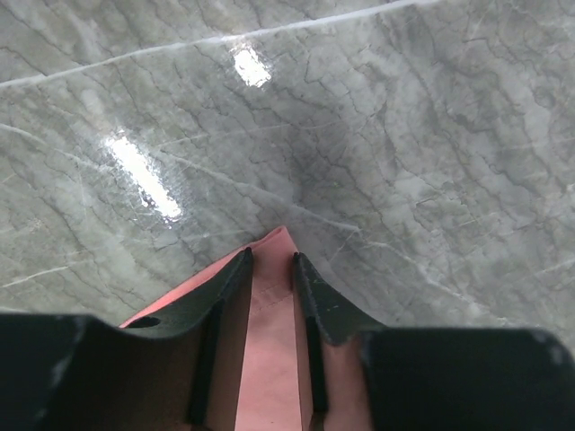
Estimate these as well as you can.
<question>Tell me the distance from the viewpoint to point (181,347). (Unit: mm) Reply in plain English.</question>
<answer>57 mm.</answer>
<question>hey which is further back, point (41,38) or point (473,317)
Reply in plain English.</question>
<answer>Farther: point (473,317)</answer>
<question>Distance of point (312,399) from camera < 27 mm?</question>
<answer>no</answer>
<question>depth of point (16,41)
(Unit: mm) Reply in plain English.</question>
<answer>128 mm from the camera.</answer>
